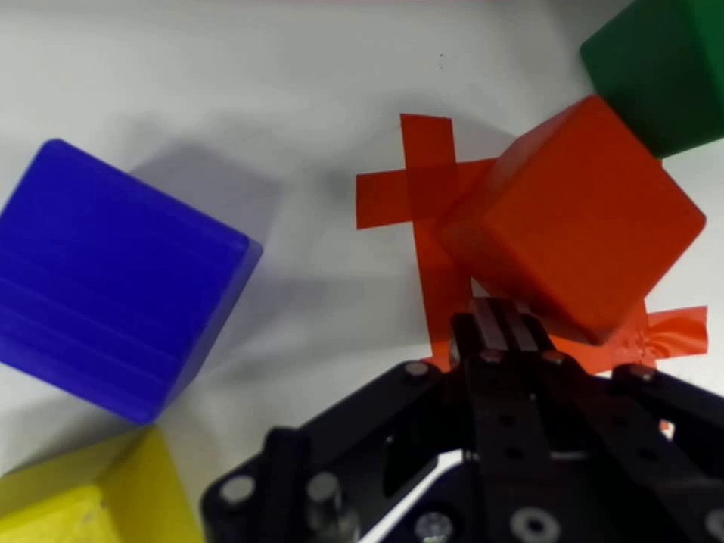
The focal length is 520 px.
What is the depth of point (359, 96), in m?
0.18
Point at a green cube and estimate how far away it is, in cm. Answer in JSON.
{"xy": [703, 63], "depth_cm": 14.5}
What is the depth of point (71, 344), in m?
0.11
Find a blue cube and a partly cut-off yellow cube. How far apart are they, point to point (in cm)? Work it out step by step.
Blue cube: at (94, 298), depth ≈ 11.5 cm
Partly cut-off yellow cube: at (100, 496), depth ≈ 11.6 cm
Difference across the image ≈ 4.4 cm
Depth difference = 11.6 − 11.5 = 0.1 cm
Straight-line distance = √(difference across the image² + depth difference²) = √(4.4² + 0.1²) = 4.4 cm
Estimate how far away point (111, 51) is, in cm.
16.4
